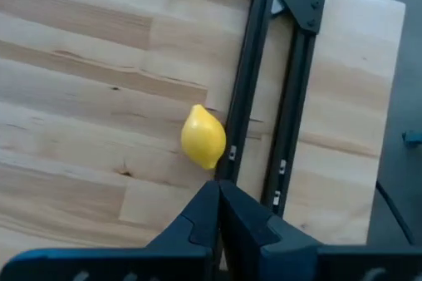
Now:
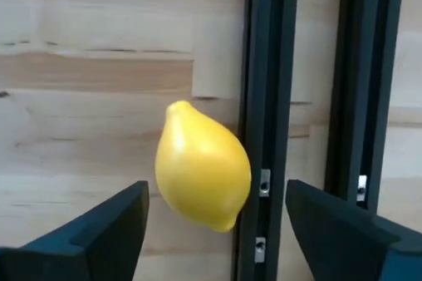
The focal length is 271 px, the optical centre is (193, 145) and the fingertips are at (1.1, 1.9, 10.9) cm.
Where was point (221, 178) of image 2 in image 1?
[211, 140]
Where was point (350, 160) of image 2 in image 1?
[277, 150]
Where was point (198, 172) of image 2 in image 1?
[201, 135]
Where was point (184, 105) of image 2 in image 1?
[199, 106]
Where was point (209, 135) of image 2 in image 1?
[209, 121]
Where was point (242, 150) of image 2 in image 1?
[223, 132]
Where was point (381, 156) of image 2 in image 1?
[293, 152]
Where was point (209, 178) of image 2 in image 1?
[205, 139]
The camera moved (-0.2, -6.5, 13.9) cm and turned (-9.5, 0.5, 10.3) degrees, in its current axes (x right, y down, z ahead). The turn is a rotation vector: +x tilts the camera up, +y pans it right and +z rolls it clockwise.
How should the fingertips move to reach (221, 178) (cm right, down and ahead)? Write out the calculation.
Match in image 1: (211, 140)
Lens distortion: small
Without the rotation = (211, 140) rotated by (9.5, -0.5, -10.3) degrees = (204, 92)
Shift in y = 92 − 178 = -86 px
Pixels from centre = 92 − 145 = -53 px
Depth = (focal length × move down − pixels from centre × move ahead) ÷ shift = (271 × (-6.5) − (-53) × 13.9) ÷ (-86) = (-1761.5 − (-736.7)) ÷ (-86) = -1024.8 ÷ (-86) = 11.9 cm
Right of the camera = (x − centre x) × depth ÷ focal length = (221 − 193) × 11.9 ÷ 271 = 1.2 cm
Down from the camera = (y − centre y) × depth ÷ focal length = (178 − 145) × 11.9 ÷ 271 = 1.4 cm
Offset = (right, down, depth) − fingertips = (1.2, 1.4, 11.9) − (1.1, 1.9, 10.9) = (0.1, -0.5, 1.0) cm
Is that point where the fingertips would close? maybe
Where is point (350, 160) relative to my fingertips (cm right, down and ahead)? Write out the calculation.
Match in image 1: (277, 150)
Lens distortion: small
Without the rotation = (277, 150) rotated by (9.5, -0.5, -10.3) degrees = (271, 90)
Shift in x = 271 − 350 = -79 px
Pixels from centre = 271 − 193 = 78 px
Depth = (focal length × move right − pixels from centre × move ahead) ÷ shift = (271 × (-0.2) − 78 × 13.9) ÷ (-79) = (-54.2 − 1084.2) ÷ (-79) = -1138.4 ÷ (-79) = 14.4 cm
Right of the camera = (x − centre x) × depth ÷ focal length = (350 − 193) × 14.4 ÷ 271 = 8.3 cm
Down from the camera = (y − centre y) × depth ÷ focal length = (160 − 145) × 14.4 ÷ 271 = 0.8 cm
Offset = (right, down, depth) − fingertips = (8.3, 0.8, 14.4) − (1.1, 1.9, 10.9) = (7.2, -1.1, 3.5) cm
Is that point where the fingertips would close? no
